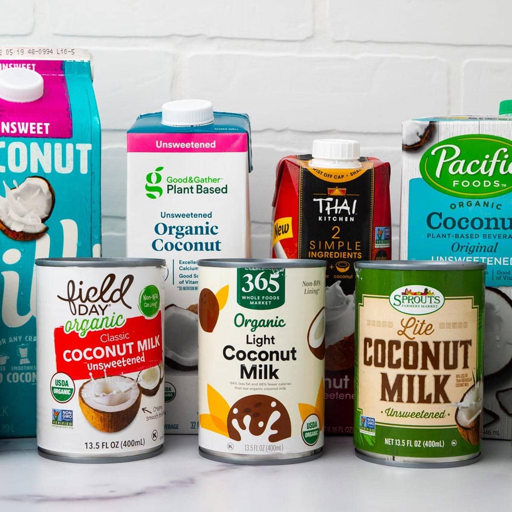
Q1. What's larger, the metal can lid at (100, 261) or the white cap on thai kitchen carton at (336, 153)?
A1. the metal can lid

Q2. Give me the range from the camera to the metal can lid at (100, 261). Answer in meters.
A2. about 0.632 m

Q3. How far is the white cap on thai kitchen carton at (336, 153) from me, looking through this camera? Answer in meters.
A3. about 0.688 m

